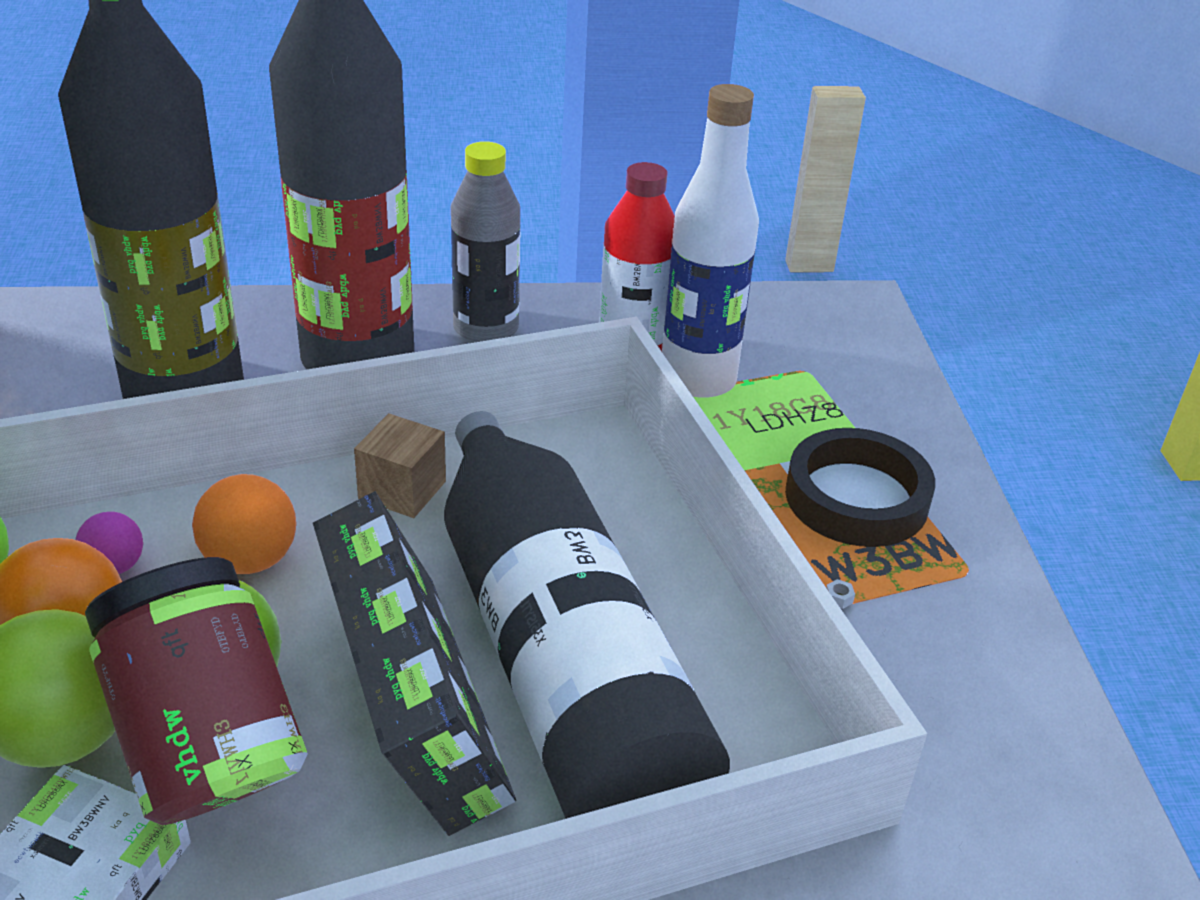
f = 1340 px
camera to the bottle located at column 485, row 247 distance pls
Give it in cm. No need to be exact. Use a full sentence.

The bottle located at column 485, row 247 lies at roughly 101 centimetres from the camera.

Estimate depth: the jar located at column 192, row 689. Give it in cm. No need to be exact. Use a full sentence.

The jar located at column 192, row 689 lies at roughly 62 centimetres from the camera.

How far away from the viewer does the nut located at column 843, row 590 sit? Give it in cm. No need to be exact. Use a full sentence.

The z-distance from the camera to the nut located at column 843, row 590 is 85 centimetres.

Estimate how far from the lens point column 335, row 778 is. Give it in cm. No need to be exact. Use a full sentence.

Along the camera's viewing axis, point column 335, row 778 is 72 centimetres out.

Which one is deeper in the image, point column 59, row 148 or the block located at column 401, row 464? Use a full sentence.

Between point column 59, row 148 and the block located at column 401, row 464, the one that lies farther from the camera is point column 59, row 148.

